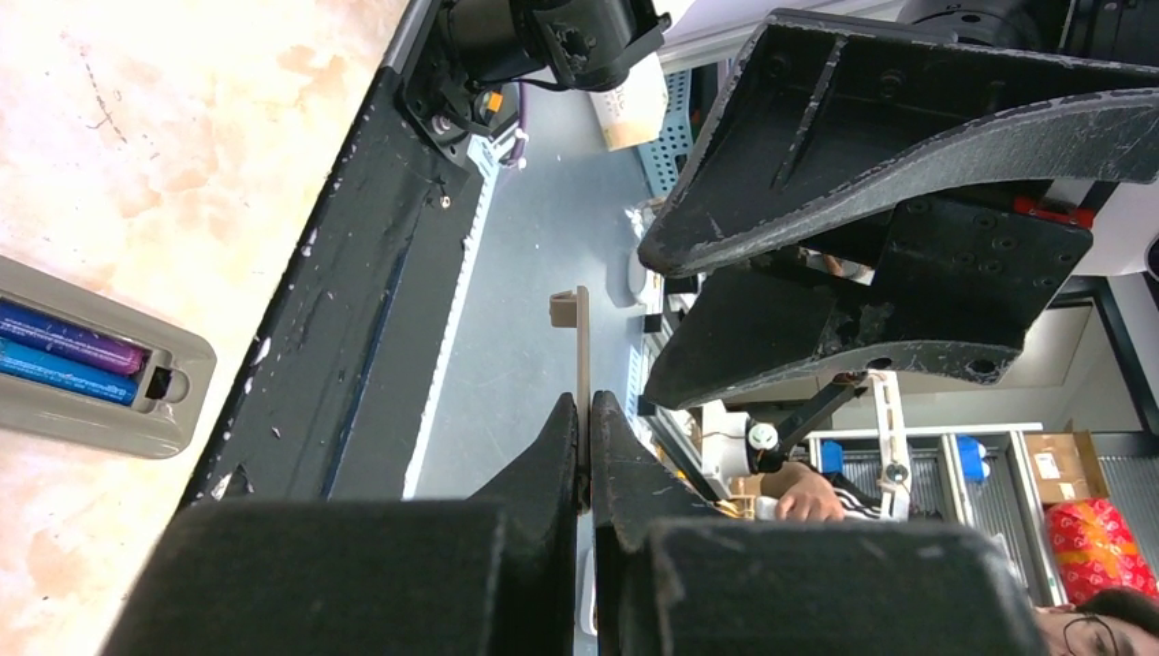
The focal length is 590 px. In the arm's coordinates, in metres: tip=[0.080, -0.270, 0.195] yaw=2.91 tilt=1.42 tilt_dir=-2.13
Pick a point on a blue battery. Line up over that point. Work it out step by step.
Blue battery: pixel (34, 365)
Spot straight below the gripper: (176, 444)
Error right in the image ≈ -0.047 m
Error up in the image ≈ 0.017 m
Image right, in the arm's axes = (cos(yaw), sin(yaw)) = (cos(2.91), sin(2.91)) = (-0.973, 0.230)
Image up, in the arm's axes = (-sin(yaw), cos(yaw)) = (-0.230, -0.973)
Move = error right × image right + error up × image up = -0.047 × (-0.973, 0.230) + 0.017 × (-0.230, -0.973) = (0.042, -0.027) m
Target = tip + move = (0.080, -0.270) + (0.042, -0.027) = (0.122, -0.297) m
Distance to move = √(0.042² + (-0.027)²) = 0.050 m
Lined up before moving (within 0.02 m)? 0.050 ≥ 0.02, so no
